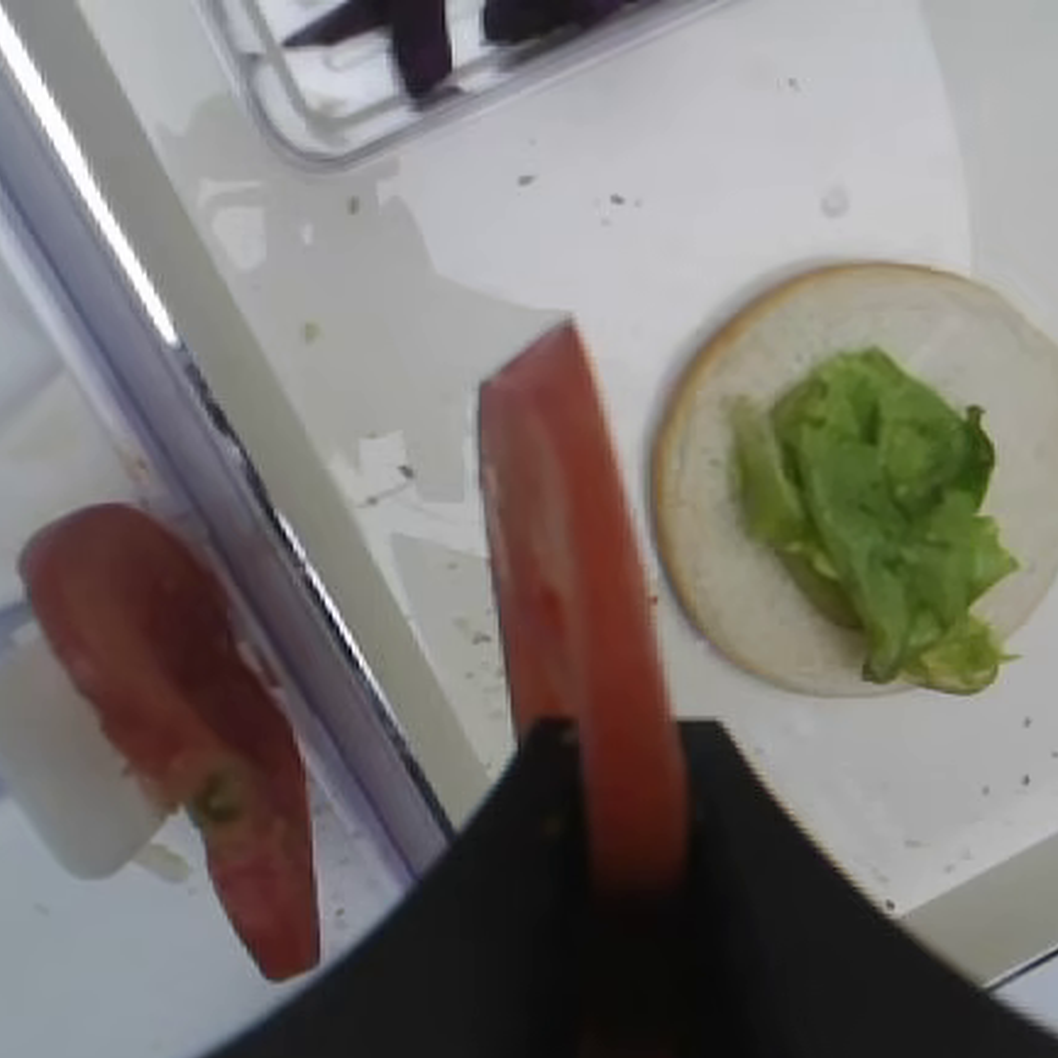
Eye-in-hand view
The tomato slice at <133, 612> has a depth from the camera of 193 mm.
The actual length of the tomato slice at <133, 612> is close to 76 mm.
